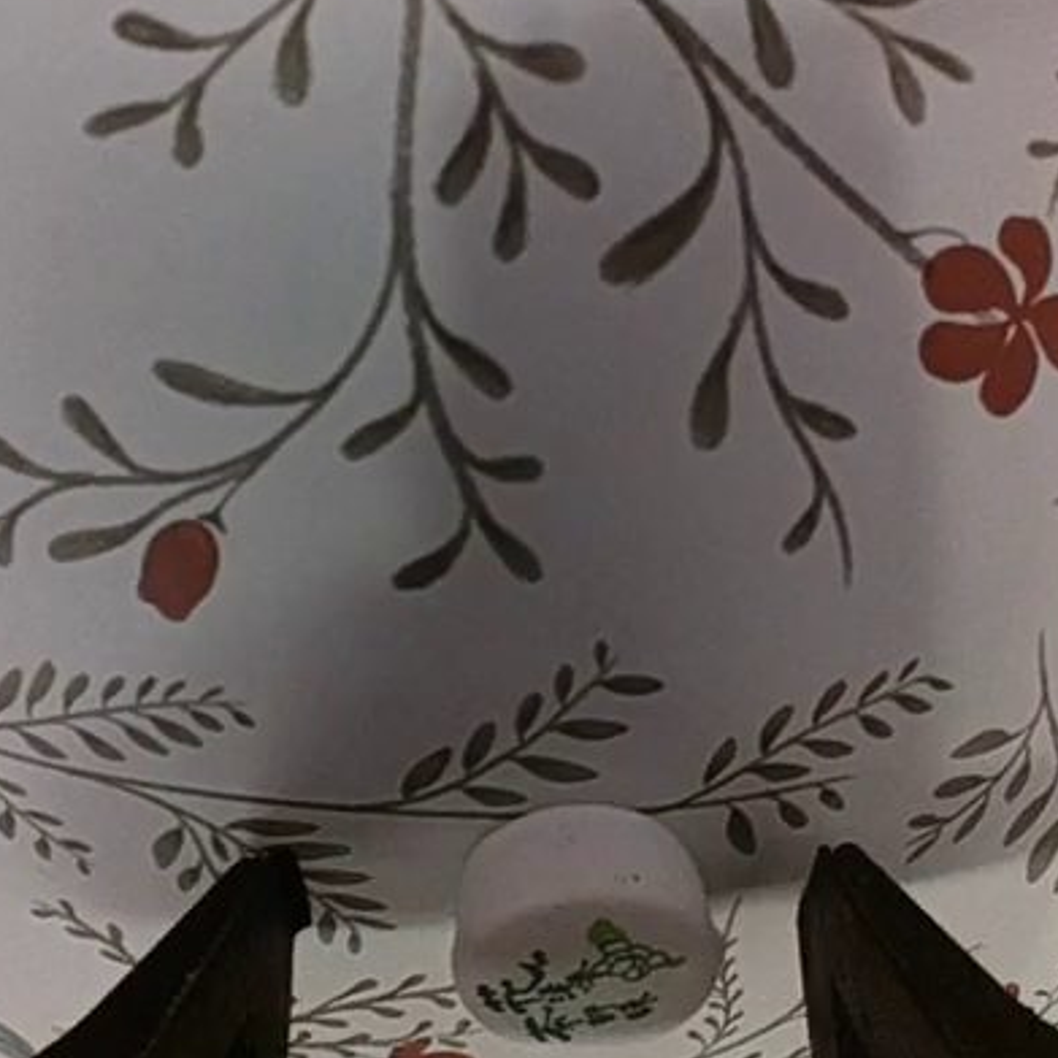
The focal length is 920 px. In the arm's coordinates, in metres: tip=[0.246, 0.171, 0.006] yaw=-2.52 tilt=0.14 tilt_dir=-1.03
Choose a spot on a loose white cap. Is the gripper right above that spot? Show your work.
Loose white cap: pixel (583, 934)
Spot straight below the gripper: (544, 900)
Offset right in the picture ≈ 0.004 m
Offset up in the picture ≈ 0.008 m, ignoring height (the point only appears below the landing spot because of the viewpoint)
Picture right, in the arm's axes = (cos(yaw), sin(yaw)) = (cos(-2.52), sin(-2.52)) = (-0.813, -0.582)
Picture up, in the arm's axes = (-sin(yaw), cos(yaw)) = (0.582, -0.813)
Move = offset right × picture right + offset up × picture up = 0.004 × (-0.813, -0.582) + 0.008 × (0.582, -0.813) = (0.001, -0.009) m
New position = tip + move = (0.246, 0.171) + (0.001, -0.009) = (0.247, 0.162) m
Length of the move = √(0.001² + (-0.009)²) = 0.009 m
Lined up (within 0.02 m)? 0.009 < 0.02, so yes
